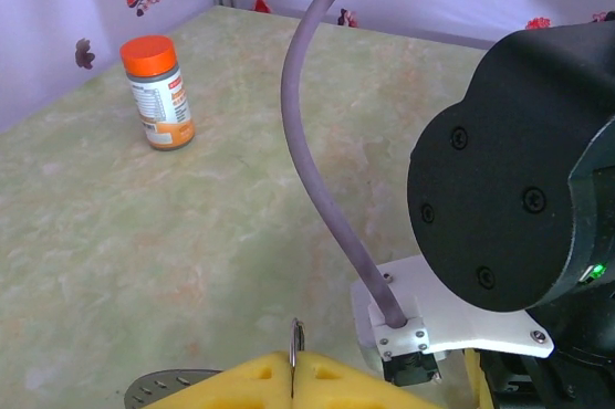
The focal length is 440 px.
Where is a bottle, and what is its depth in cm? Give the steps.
Location: (148, 56)
Opposite edges: (143, 36), (173, 148)
Apparent span = sqrt((173 - 143)^2 + (148 - 36)^2) = 116 px
Actual span: about 11.5 cm
Distance from the camera = focal length * actual span / apparent span = 440 * 11.5 / 116 = 43.6 cm
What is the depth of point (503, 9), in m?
0.615
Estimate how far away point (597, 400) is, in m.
0.166
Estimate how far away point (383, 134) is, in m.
0.480
